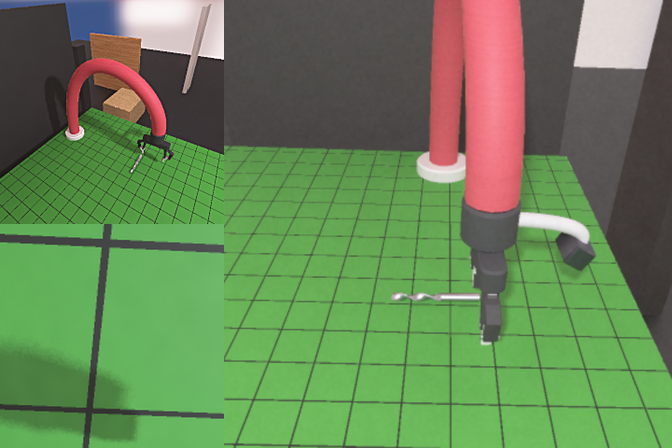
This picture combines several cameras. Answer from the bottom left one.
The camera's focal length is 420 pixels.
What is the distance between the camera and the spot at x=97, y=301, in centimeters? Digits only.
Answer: 10.2
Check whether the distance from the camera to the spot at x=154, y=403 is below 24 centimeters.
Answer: Yep
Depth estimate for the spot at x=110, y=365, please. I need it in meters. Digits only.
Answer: 0.109
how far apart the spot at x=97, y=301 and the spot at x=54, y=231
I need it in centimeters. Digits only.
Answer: 1.9
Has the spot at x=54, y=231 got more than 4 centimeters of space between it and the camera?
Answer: Yep
